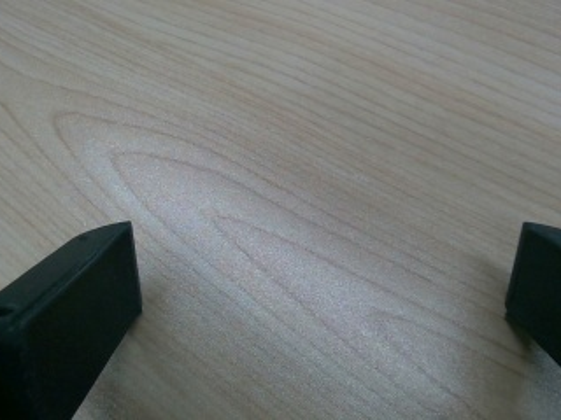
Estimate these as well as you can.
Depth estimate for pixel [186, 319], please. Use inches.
3.8in
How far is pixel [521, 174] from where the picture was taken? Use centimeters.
11.1cm
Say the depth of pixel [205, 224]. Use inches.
4.2in
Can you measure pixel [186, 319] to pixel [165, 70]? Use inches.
3.4in
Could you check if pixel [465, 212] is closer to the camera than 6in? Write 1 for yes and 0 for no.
1
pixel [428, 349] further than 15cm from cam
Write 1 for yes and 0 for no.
0
